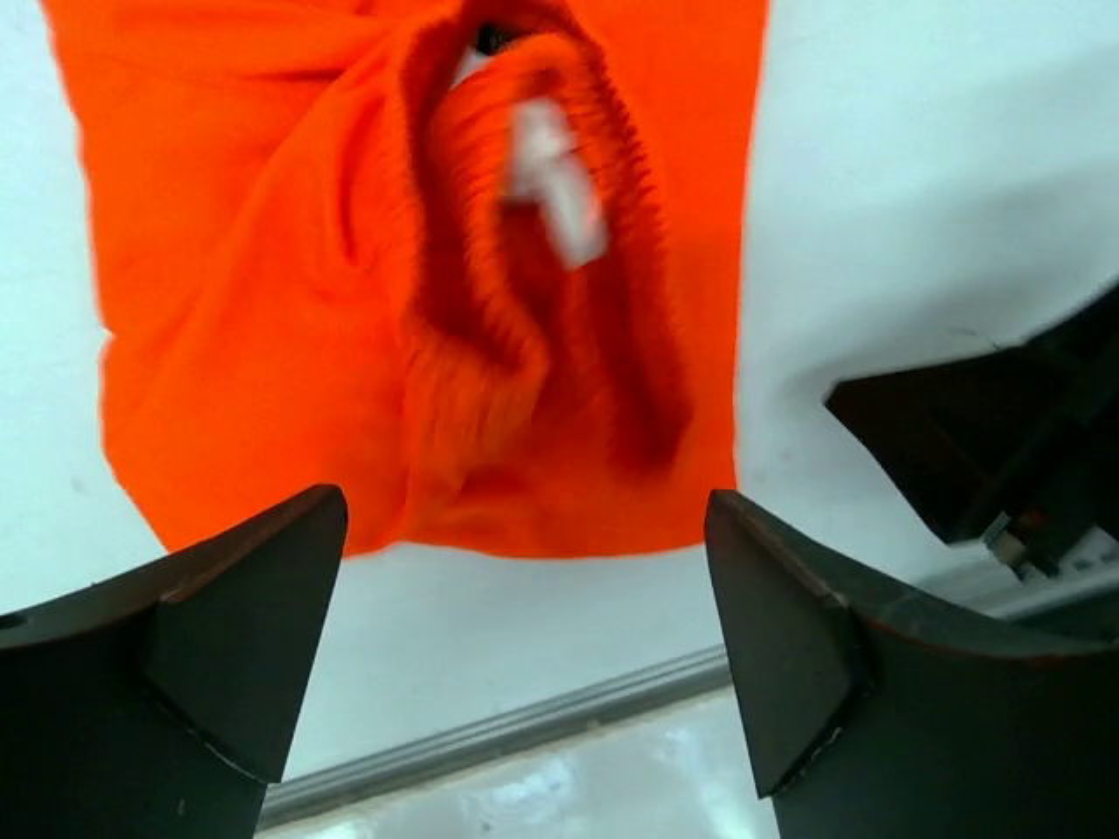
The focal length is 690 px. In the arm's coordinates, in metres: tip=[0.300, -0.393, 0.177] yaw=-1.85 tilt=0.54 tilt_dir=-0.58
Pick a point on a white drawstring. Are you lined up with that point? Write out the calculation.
White drawstring: at (551, 161)
Where the gripper would land: (472, 333)
Offset right in the picture ≈ 0.028 m
Offset up in the picture ≈ 0.069 m
Picture right, in the arm's axes = (cos(yaw), sin(yaw)) = (cos(-1.85), sin(-1.85)) = (-0.276, -0.961)
Picture up, in the arm's axes = (-sin(yaw), cos(yaw)) = (0.961, -0.276)
Move = offset right * picture right + offset up * picture up = 0.028 * (-0.276, -0.961) + 0.069 * (0.961, -0.276) = (0.059, -0.046) m
Goal = tip + move = (0.300, -0.393) + (0.059, -0.046) = (0.359, -0.439) m
Distance to move = sqrt(0.059^2 + (-0.046)^2) = 0.075 m
Lined up (within 0.02 m)? 0.075 >= 0.02, so no
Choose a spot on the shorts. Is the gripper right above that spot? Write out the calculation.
Shorts: at (263, 298)
Where the gripper would land: (472, 333)
Offset right in the picture ≈ -0.076 m
Offset up in the picture ≈ 0.025 m
Picture right, in the arm's axes = (cos(yaw), sin(yaw)) = (cos(-1.85), sin(-1.85)) = (-0.276, -0.961)
Picture up, in the arm's axes = (-sin(yaw), cos(yaw)) = (0.961, -0.276)
Move = offset right * picture right + offset up * picture up = -0.076 * (-0.276, -0.961) + 0.025 * (0.961, -0.276) = (0.045, 0.066) m
Goal = tip + move = (0.300, -0.393) + (0.045, 0.066) = (0.345, -0.327) m
Distance to move = sqrt(0.045^2 + 0.066^2) = 0.080 m
Lined up (within 0.02 m)? 0.080 >= 0.02, so no
